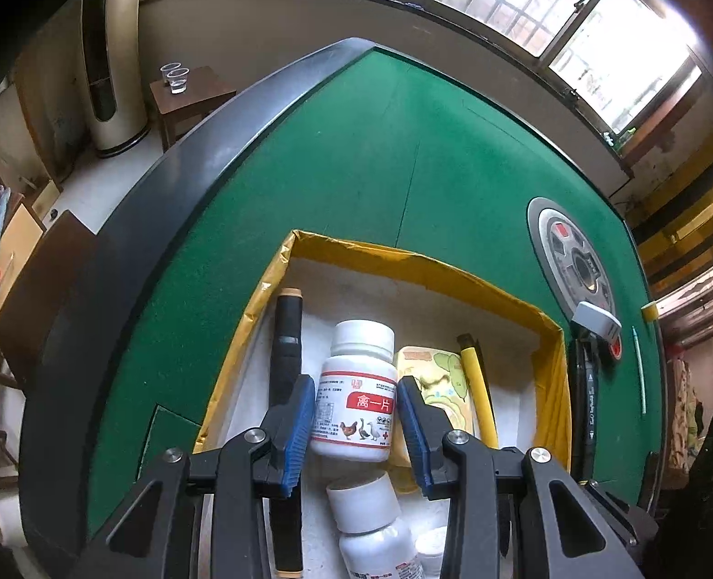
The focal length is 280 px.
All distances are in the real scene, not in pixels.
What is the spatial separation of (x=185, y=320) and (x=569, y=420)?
0.23 metres

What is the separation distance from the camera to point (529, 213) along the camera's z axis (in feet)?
0.93

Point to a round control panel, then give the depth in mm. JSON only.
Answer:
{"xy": [574, 259], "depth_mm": 285}

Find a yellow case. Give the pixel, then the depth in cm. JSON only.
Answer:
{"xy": [445, 386], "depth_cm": 13.5}

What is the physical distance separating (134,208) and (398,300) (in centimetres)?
18.9

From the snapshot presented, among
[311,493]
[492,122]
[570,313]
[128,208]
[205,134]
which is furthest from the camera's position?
[492,122]

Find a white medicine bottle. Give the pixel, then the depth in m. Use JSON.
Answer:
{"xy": [356, 392], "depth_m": 0.105}

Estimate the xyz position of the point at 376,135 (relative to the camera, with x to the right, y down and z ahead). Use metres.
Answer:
(0.020, -0.156, 0.254)

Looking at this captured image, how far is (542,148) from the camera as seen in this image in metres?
0.45

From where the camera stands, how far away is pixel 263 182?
0.19m

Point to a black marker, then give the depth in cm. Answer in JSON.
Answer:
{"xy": [285, 359], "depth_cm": 12.5}

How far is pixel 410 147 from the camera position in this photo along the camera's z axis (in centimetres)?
26.2

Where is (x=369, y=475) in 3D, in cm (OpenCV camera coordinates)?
(0.6, 7.9, 10.1)

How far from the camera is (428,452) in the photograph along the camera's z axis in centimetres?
6.9

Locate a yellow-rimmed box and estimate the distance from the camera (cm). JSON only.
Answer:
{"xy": [418, 264], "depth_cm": 14.1}

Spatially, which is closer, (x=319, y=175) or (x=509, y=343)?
(x=509, y=343)

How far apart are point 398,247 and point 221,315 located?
0.12 meters

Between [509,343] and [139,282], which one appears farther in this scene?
[509,343]

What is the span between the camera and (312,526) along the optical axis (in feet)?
0.33

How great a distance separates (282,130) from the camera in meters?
0.22

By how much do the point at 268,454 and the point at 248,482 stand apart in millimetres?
15

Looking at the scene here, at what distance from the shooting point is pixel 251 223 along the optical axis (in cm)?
16.9
